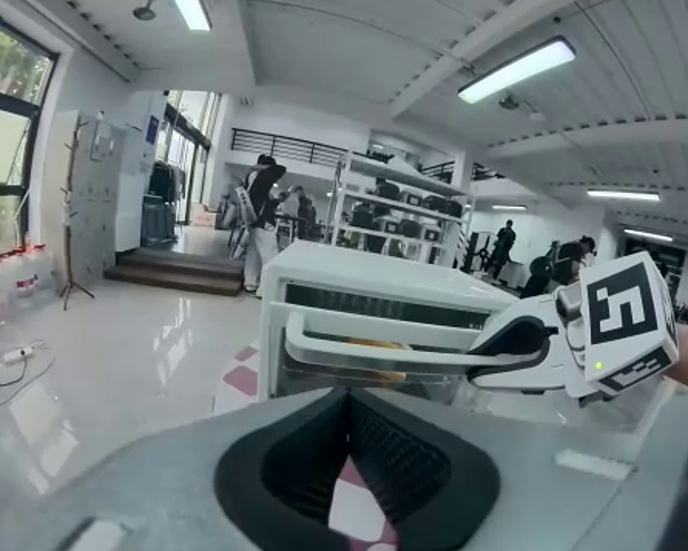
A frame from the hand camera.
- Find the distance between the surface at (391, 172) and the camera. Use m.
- 2.87 metres
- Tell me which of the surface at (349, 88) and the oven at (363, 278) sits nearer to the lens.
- The oven at (363, 278)
